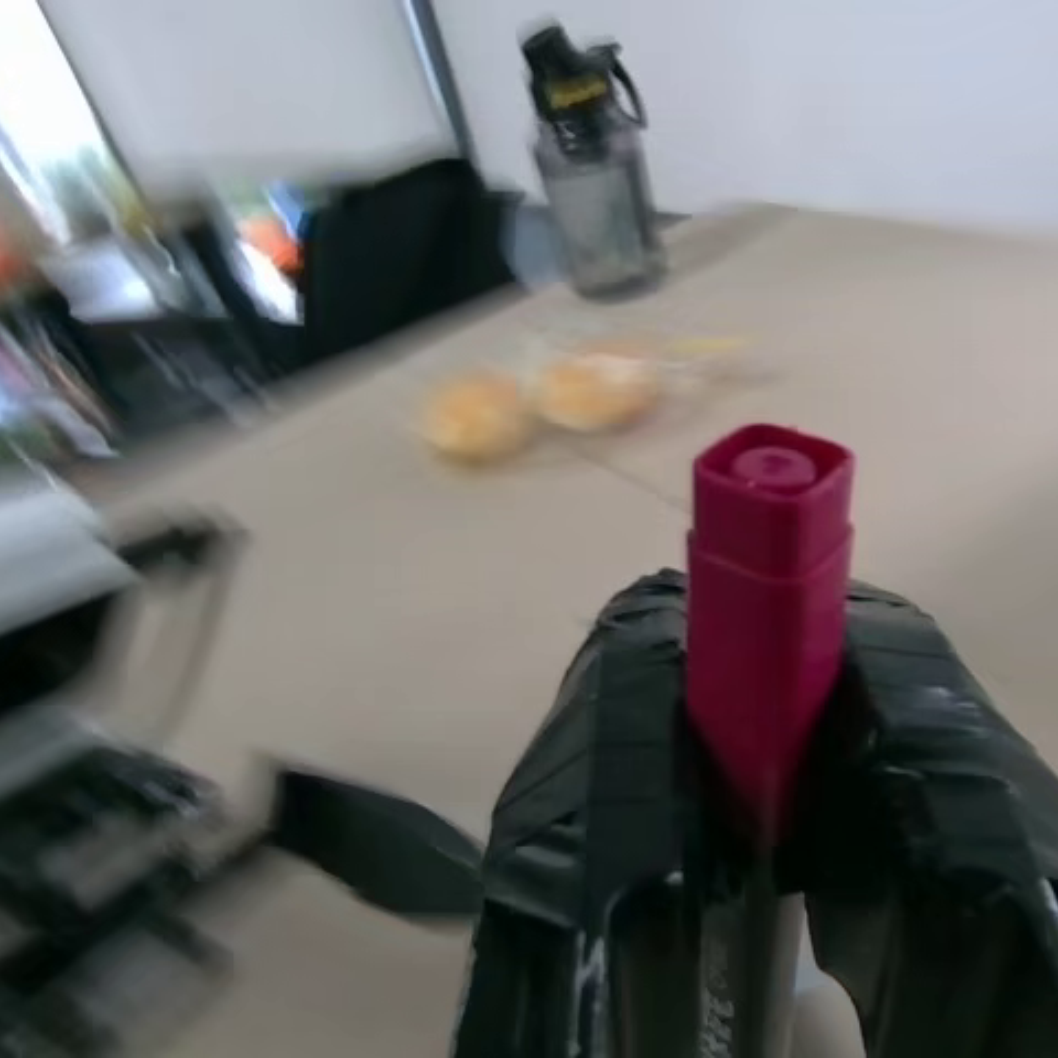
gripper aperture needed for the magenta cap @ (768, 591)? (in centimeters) around 1.2 cm
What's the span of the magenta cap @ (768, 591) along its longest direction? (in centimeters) around 3.1 cm
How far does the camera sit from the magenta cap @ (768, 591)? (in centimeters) around 5.9 cm
